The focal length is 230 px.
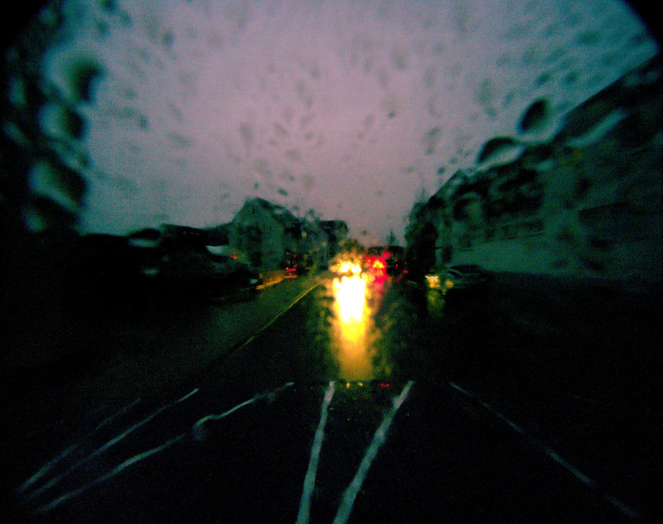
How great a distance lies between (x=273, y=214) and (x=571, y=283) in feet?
119

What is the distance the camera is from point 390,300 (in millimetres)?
10107

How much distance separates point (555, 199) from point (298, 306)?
1224cm

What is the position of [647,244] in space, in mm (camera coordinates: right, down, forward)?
(9756, -617, 7210)

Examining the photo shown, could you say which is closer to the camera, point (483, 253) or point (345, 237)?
point (483, 253)

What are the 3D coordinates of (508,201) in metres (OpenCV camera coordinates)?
(9.96, -3.54, 13.15)

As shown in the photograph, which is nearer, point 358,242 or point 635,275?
point 635,275

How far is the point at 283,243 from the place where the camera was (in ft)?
126

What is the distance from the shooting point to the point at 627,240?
25.5 feet

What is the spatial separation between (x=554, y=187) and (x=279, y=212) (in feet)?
125

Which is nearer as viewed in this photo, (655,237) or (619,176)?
(655,237)

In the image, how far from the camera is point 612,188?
8.13 meters

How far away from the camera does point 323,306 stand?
9.14m

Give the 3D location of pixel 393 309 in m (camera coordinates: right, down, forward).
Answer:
(2.16, 1.57, 8.22)

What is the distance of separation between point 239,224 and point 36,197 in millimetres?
40756

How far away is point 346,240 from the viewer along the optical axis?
65604 millimetres

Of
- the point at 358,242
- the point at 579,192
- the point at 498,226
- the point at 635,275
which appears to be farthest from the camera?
the point at 358,242

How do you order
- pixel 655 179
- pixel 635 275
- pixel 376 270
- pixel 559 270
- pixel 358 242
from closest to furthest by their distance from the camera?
pixel 655 179
pixel 635 275
pixel 559 270
pixel 376 270
pixel 358 242

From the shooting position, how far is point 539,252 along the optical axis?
37.0 feet

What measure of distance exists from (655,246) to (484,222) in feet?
29.6

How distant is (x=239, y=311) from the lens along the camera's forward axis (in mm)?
8040

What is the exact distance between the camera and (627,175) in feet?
25.4

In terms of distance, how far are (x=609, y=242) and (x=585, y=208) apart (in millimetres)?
1680
